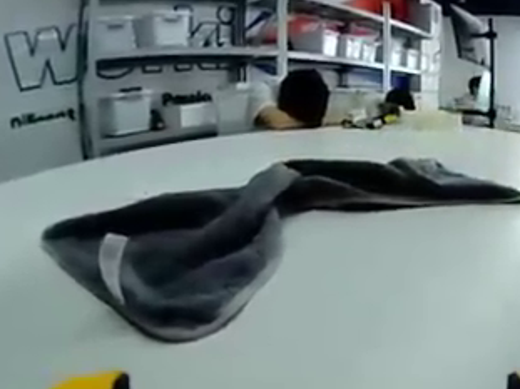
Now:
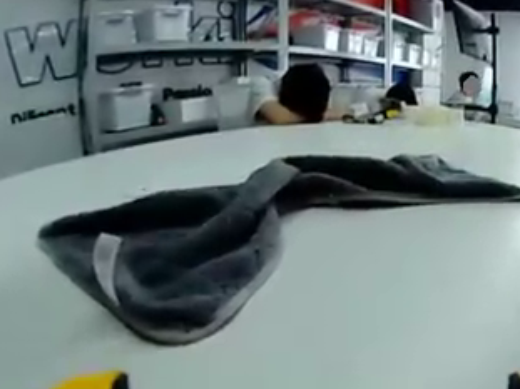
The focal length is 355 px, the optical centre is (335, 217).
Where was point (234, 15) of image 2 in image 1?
[234, 21]
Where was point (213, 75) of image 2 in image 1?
[212, 81]
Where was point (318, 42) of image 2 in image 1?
[317, 47]
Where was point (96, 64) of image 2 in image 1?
[96, 69]
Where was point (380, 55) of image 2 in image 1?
[378, 61]
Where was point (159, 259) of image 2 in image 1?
[163, 259]
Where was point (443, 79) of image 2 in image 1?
[442, 83]
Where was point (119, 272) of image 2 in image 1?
[124, 272]
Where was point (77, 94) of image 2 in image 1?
[77, 98]
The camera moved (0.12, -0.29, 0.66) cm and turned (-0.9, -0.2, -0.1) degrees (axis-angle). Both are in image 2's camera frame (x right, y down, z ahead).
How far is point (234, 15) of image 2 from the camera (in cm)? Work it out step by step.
In image 1: (234, 21)
Lens distortion: too large to triangulate
Depth by eye: about 276.1 cm
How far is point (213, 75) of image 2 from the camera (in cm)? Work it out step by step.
In image 1: (212, 81)
Lens distortion: too large to triangulate
Depth by eye: about 263.2 cm
